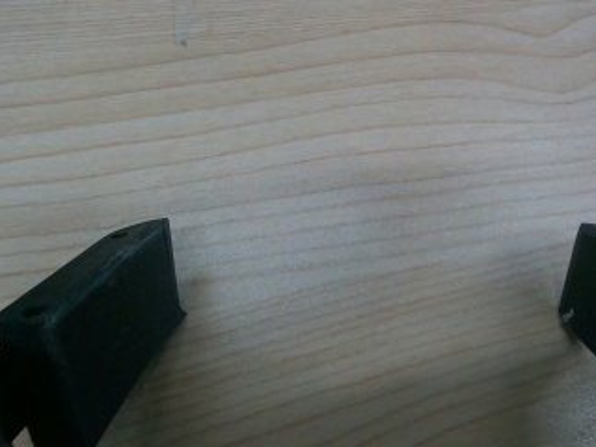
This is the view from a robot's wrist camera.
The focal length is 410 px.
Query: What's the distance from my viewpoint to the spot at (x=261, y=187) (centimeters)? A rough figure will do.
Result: About 12 cm.
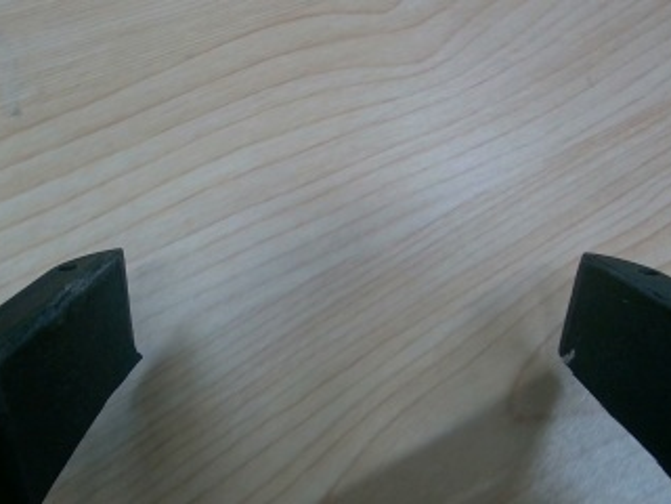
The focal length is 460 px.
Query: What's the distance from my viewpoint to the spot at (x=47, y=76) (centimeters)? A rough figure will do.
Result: About 14 cm.
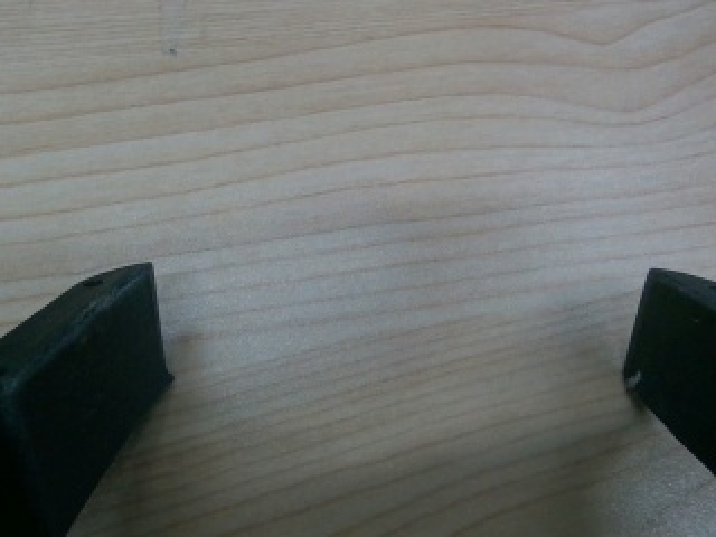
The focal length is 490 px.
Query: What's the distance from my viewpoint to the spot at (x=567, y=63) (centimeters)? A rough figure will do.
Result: About 14 cm.
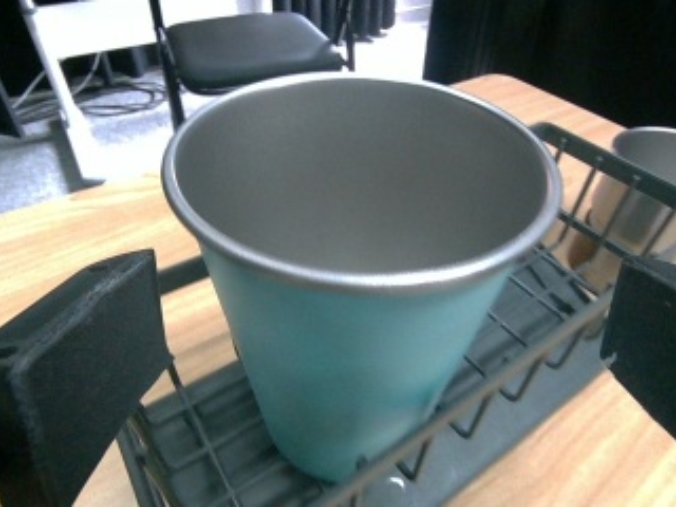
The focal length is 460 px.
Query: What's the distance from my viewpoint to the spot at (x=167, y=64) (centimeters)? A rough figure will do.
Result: About 98 cm.
